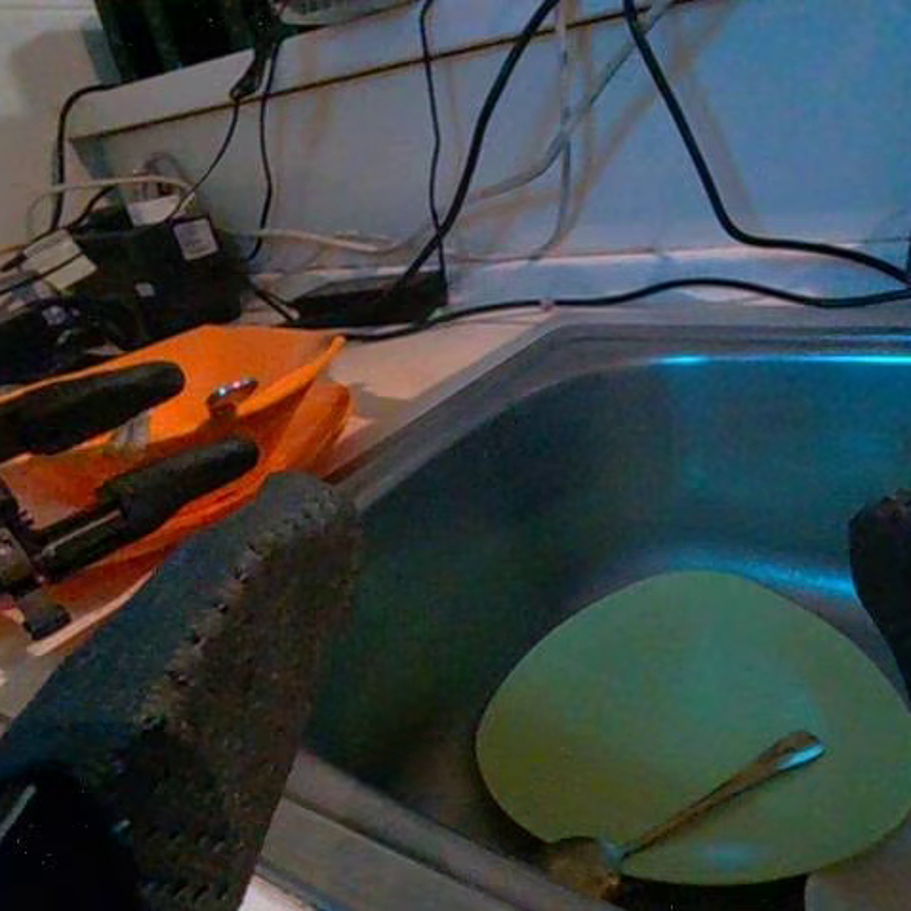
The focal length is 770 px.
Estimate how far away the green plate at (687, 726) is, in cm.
42.5
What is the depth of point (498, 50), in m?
0.550
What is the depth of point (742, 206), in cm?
52.4
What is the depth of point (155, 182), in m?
0.817
